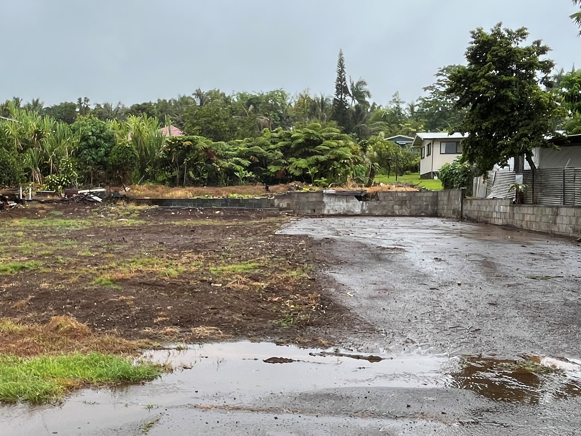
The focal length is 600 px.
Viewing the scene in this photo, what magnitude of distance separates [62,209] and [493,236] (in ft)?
59.4

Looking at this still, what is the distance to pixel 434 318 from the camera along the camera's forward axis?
724 centimetres

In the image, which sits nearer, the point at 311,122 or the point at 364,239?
the point at 364,239

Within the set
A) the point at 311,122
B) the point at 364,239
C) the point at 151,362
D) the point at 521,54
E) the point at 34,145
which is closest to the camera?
the point at 151,362

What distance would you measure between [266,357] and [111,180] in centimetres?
3020

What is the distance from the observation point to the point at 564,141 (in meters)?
25.6

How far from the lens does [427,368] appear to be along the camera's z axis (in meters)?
5.29

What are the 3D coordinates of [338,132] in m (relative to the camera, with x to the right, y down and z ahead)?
(2.83, -5.23, 37.24)

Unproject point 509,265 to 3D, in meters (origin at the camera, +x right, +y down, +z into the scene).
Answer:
(4.00, 0.89, 11.47)

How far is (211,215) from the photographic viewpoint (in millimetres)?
25578

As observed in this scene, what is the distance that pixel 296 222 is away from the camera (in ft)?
74.4

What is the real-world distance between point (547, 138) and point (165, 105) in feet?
171

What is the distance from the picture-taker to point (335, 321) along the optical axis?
6875 mm

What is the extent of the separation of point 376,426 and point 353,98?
56440 millimetres

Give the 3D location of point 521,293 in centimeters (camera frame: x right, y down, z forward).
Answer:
(324, 108, 877)

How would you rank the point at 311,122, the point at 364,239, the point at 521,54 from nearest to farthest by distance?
the point at 364,239
the point at 521,54
the point at 311,122

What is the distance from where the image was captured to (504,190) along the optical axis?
25080 mm

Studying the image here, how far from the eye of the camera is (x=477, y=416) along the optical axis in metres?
4.16

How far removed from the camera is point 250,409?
4.14 meters

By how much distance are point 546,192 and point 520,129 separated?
2.66 meters

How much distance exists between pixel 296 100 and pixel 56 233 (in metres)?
45.6

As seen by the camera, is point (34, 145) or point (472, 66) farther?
point (34, 145)

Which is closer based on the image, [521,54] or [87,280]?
[87,280]
